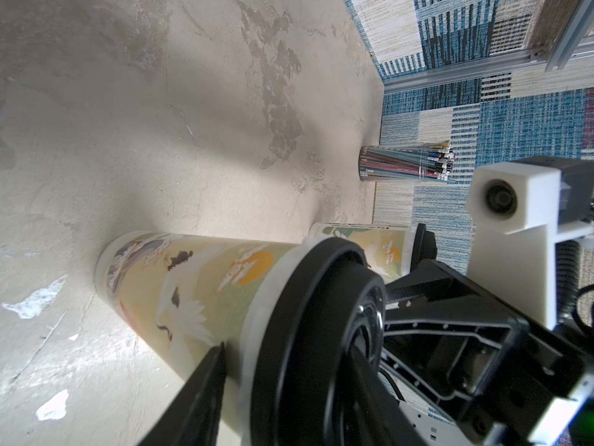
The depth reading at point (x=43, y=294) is 14.5 centimetres.
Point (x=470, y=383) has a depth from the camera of 14.4 centimetres.
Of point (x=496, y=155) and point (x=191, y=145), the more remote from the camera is point (x=496, y=155).
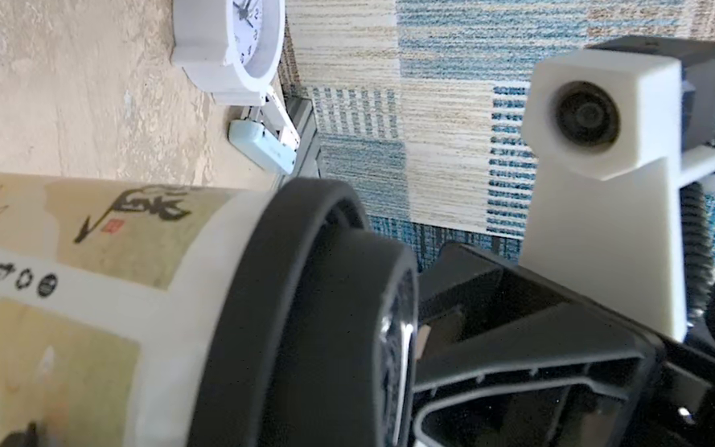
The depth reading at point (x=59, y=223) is 9.6 centimetres.
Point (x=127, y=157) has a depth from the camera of 27.8 centimetres.
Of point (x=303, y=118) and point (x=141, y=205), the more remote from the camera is point (x=303, y=118).
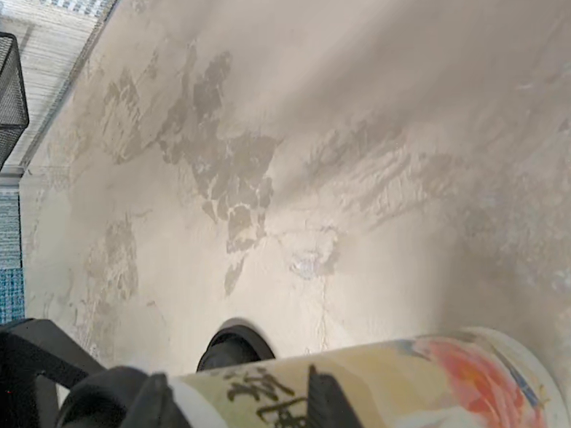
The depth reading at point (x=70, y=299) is 63.8 centimetres.
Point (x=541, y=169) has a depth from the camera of 21.3 centimetres.
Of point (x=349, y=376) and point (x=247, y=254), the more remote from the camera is point (x=247, y=254).
